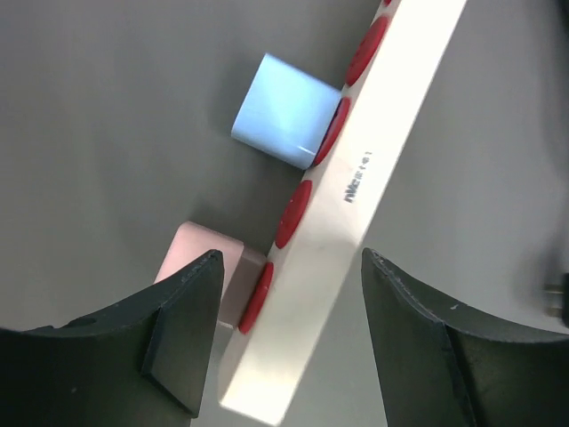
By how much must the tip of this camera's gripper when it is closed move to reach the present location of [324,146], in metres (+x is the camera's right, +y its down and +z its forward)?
(0.015, -0.049, 0.006)

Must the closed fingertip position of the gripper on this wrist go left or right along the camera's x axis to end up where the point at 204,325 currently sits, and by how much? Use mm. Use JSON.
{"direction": "left", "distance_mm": 31}

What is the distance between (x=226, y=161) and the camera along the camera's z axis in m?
0.185

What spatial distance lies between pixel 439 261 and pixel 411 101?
0.361 ft

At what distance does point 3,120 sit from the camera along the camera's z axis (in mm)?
164

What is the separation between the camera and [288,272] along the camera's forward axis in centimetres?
14.3

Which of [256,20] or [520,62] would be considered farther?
[520,62]

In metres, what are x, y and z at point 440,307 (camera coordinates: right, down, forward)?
(0.037, 0.023, 0.085)

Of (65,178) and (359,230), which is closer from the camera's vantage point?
(359,230)

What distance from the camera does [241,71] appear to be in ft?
0.602

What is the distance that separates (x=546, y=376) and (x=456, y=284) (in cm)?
19.0

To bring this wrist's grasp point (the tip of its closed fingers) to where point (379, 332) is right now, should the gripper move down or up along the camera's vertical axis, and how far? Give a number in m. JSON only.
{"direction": "down", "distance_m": 0.021}

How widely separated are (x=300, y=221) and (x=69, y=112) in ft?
0.417

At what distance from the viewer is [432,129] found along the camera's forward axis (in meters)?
0.207

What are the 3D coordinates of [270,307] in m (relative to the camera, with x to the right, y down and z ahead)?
(-0.008, 0.038, 0.142)

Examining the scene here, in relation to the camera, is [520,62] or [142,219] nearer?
[142,219]

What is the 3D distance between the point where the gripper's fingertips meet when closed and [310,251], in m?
0.010

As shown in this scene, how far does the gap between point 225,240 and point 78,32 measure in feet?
0.409

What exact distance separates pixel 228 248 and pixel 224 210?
0.101 ft

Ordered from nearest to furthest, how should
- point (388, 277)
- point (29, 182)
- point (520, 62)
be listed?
point (388, 277) < point (29, 182) < point (520, 62)

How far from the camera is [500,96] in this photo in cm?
21.5

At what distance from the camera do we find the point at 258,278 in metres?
0.166

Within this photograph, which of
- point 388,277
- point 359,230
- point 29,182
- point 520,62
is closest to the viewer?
point 388,277

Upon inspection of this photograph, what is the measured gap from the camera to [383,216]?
205mm

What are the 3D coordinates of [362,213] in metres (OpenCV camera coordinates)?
(0.031, 0.000, 0.147)

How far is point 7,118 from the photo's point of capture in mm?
164

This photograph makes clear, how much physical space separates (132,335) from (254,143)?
0.117 m
